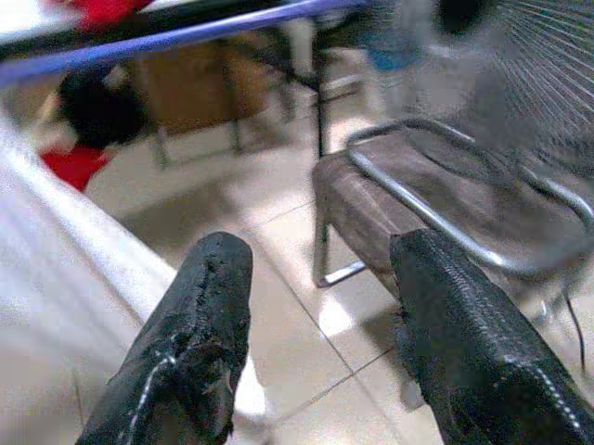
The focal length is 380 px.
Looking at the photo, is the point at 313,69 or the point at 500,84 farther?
the point at 313,69

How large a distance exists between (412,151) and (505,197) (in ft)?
0.616

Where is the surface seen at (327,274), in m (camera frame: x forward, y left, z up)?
(1.003, -0.083, -0.154)

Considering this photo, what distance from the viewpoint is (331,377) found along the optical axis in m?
0.833

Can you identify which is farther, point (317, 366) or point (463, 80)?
point (317, 366)

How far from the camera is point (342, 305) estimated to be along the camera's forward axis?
95.6 centimetres

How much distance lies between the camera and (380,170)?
0.658 metres

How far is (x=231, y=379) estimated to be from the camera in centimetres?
7.1

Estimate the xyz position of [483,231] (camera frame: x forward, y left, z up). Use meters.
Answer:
(0.557, -0.281, -0.020)

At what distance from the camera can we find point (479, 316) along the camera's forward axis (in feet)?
0.208

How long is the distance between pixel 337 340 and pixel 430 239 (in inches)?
33.82

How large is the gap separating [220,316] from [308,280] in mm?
962

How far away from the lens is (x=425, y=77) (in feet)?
1.913

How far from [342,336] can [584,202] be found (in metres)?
0.561

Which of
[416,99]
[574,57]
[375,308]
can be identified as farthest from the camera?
[375,308]

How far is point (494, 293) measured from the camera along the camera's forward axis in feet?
0.223

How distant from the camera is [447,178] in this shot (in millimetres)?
650

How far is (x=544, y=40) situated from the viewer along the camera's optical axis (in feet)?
1.357

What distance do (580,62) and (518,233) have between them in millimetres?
244

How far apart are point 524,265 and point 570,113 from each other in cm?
19.8

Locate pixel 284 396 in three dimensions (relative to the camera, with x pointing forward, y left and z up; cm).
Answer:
(81.1, 2.6, -39.1)

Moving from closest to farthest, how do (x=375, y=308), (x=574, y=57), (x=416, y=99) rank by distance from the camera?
(x=574, y=57), (x=416, y=99), (x=375, y=308)

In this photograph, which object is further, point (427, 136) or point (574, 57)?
point (427, 136)
